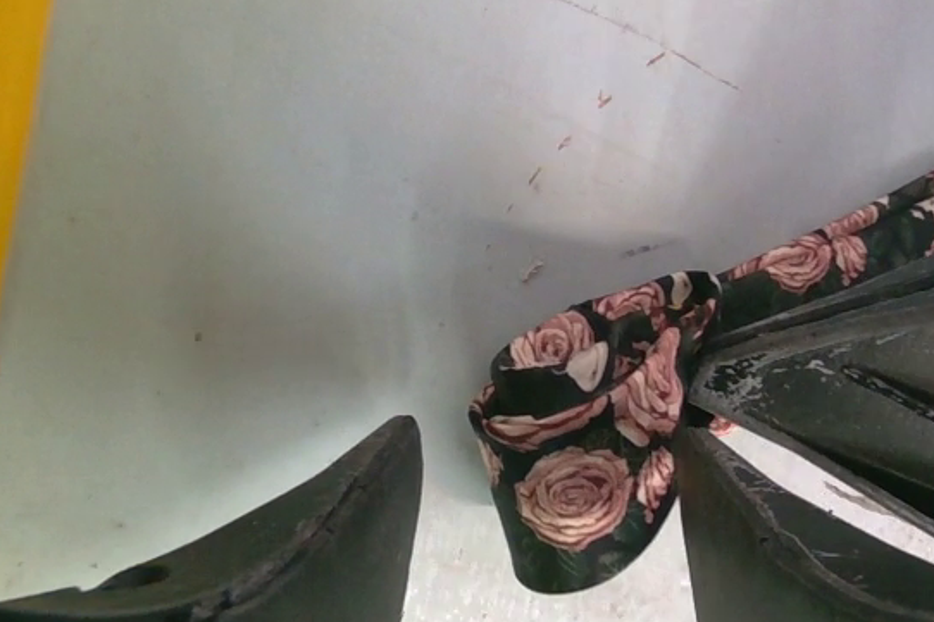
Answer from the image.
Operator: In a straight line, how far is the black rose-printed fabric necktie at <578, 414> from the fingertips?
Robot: 1.1 cm
